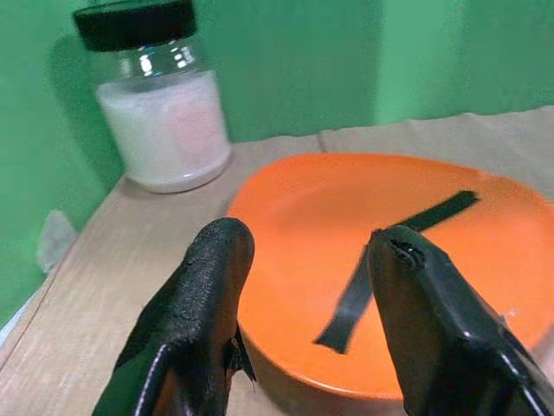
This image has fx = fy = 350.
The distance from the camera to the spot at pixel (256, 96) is 398 millimetres.
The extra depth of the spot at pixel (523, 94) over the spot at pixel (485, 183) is 137 millimetres.
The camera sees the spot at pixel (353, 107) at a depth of 417 millimetres.
